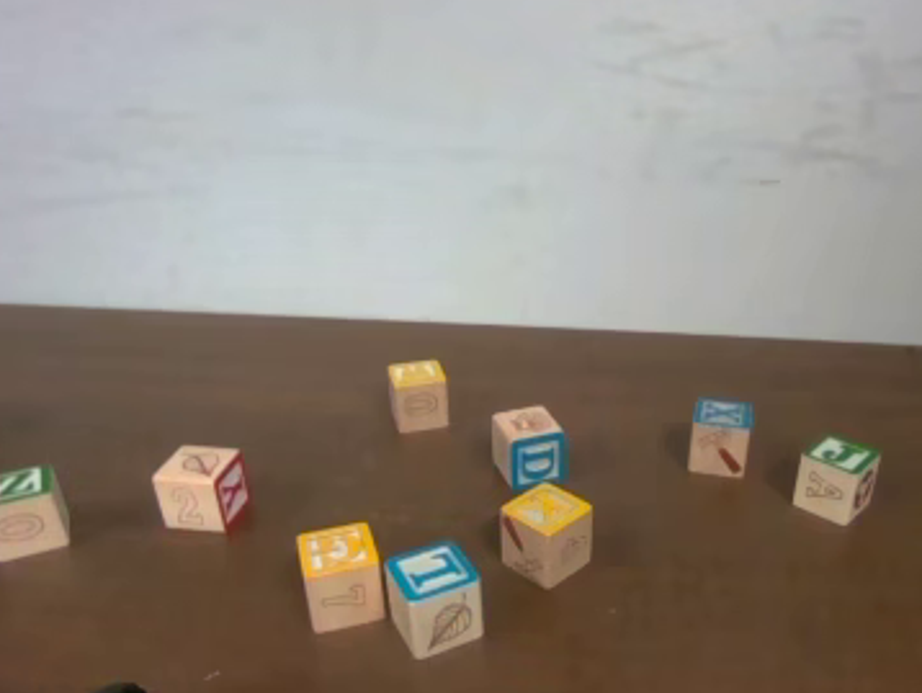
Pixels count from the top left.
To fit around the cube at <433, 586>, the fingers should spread 3.6 cm.
